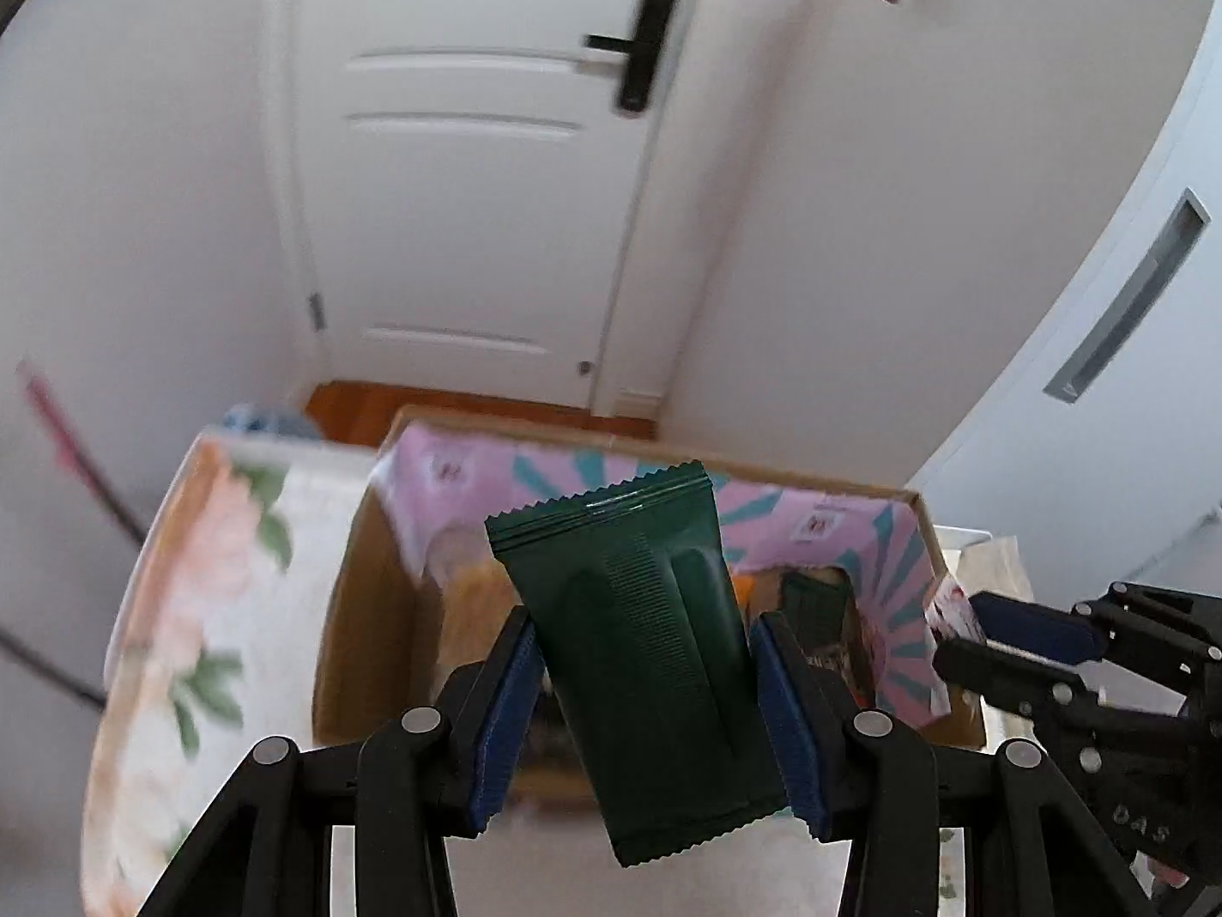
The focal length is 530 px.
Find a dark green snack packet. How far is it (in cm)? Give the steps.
Position in the image: (640, 650)
Edge pixels: (557, 696), (743, 622)
Apparent size = √((743 − 557)² + (696 − 622)²) = 200 px
Actual size ≈ 4.5 cm
Distance = focal length × actual size ÷ apparent size = 530 × 4.5 ÷ 200 = 11.9 cm
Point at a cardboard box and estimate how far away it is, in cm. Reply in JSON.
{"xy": [365, 598], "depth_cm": 22.6}
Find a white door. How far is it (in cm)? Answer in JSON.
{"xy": [477, 178], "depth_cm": 86.5}
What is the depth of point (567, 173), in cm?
87.0
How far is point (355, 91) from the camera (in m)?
0.664
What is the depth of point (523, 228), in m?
0.968
